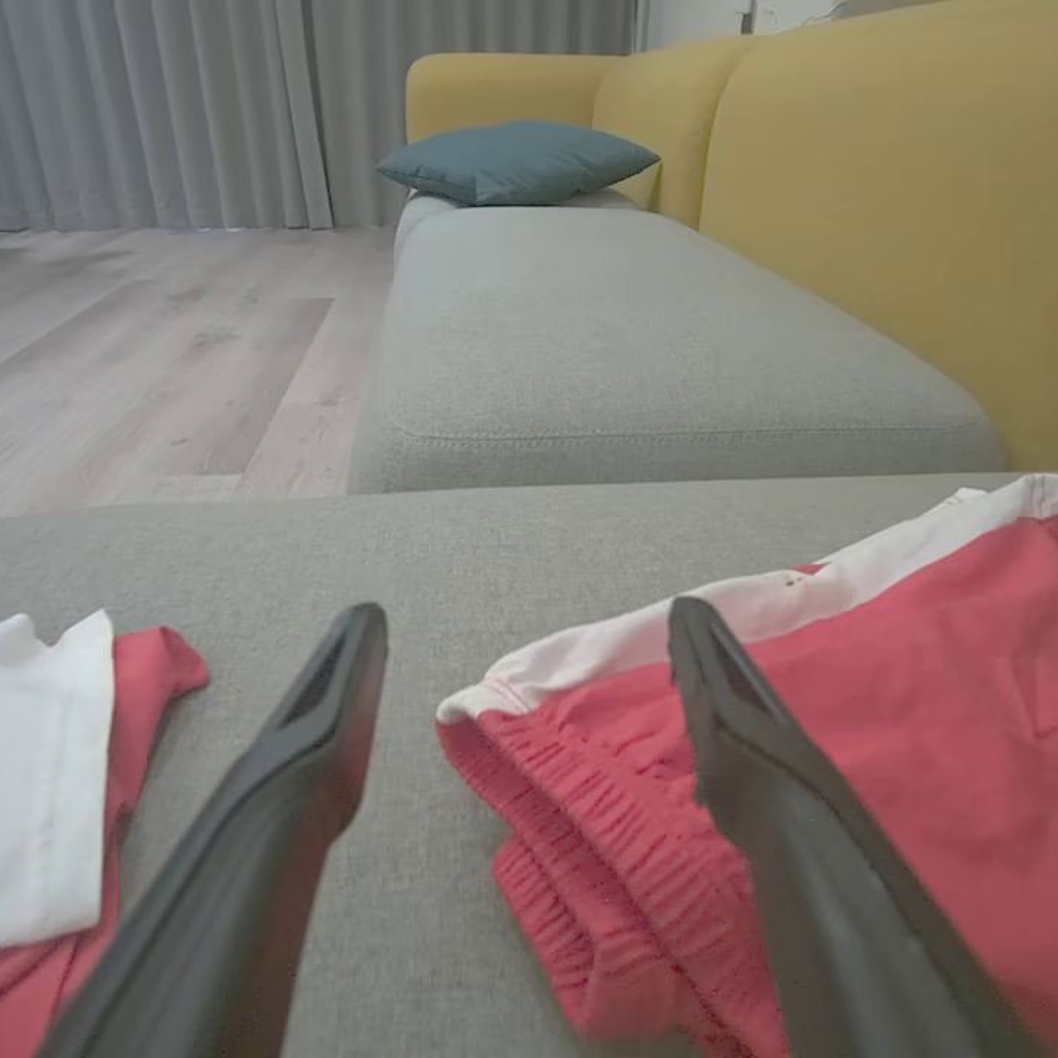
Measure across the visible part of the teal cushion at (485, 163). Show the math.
True span ≈ 65.3 cm
Endpoints: (379, 163), (657, 163)
Span in pixels = 657 - 379 = 278 px
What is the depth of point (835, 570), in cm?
26.8
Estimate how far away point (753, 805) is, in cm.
7.6
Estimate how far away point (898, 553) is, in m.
0.277
